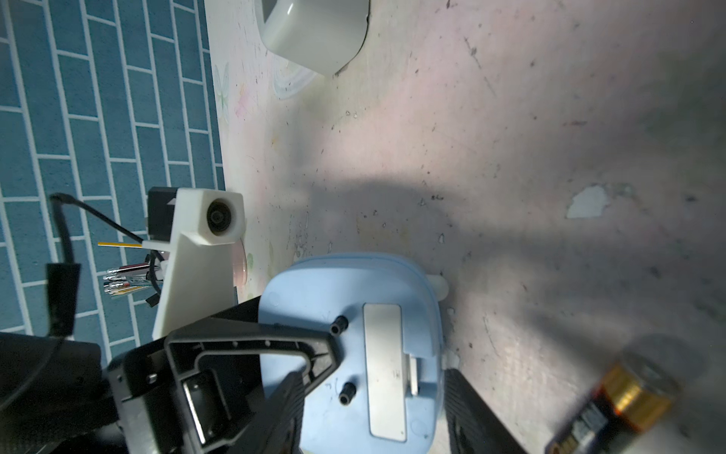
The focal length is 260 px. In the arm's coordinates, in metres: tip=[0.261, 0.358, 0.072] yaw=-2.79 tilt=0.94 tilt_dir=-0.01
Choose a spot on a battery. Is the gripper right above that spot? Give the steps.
Battery: pixel (636, 391)
Where the gripper would land: (401, 362)
Error right in the image ≈ 0.062 m
Error up in the image ≈ 0.013 m, after correcting for the viewing angle (in raw pixels, the point is below the landing spot)
Image right, in the arm's axes = (cos(yaw), sin(yaw)) = (cos(-2.79), sin(-2.79)) = (-0.939, -0.344)
Image up, in the arm's axes = (-sin(yaw), cos(yaw)) = (0.344, -0.939)
Move = error right · image right + error up · image up = 0.062 · (-0.939, -0.344) + 0.013 · (0.344, -0.939) = (-0.054, -0.034) m
Goal = tip + move = (0.261, 0.358) + (-0.054, -0.034) = (0.207, 0.324) m
Length of the move = √((-0.054)² + (-0.034)²) = 0.064 m
Lined up (within 0.02 m)? 0.064 ≥ 0.02, so no
